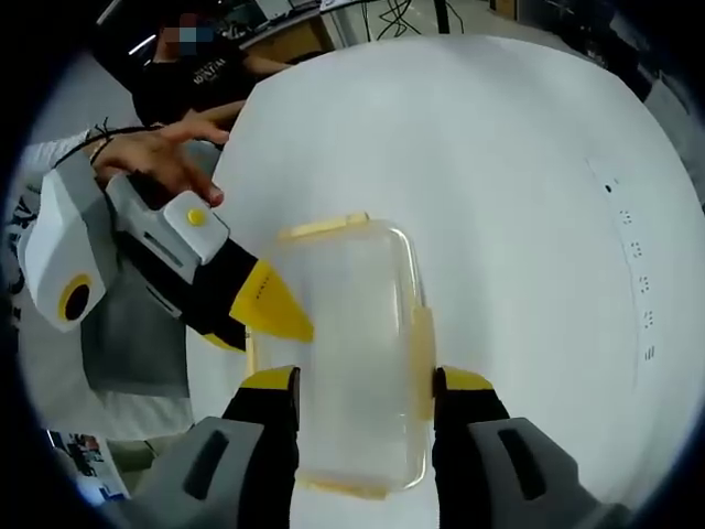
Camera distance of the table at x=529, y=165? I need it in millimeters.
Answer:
187
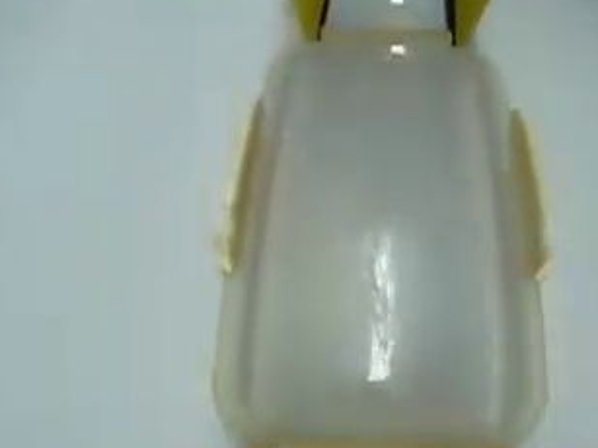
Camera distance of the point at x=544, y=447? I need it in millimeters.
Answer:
105
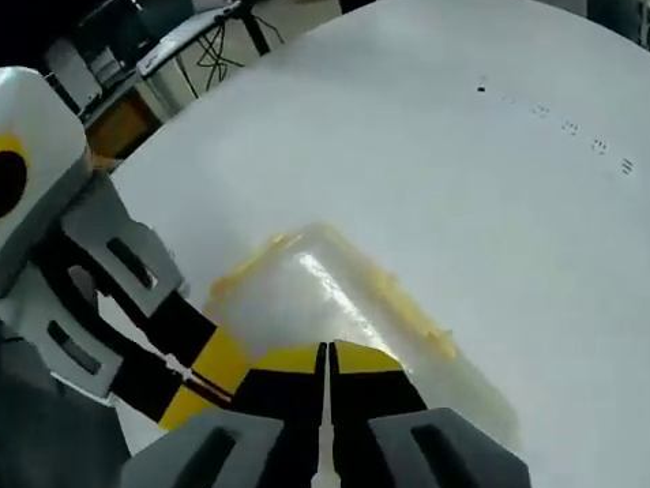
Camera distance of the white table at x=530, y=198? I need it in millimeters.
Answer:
205
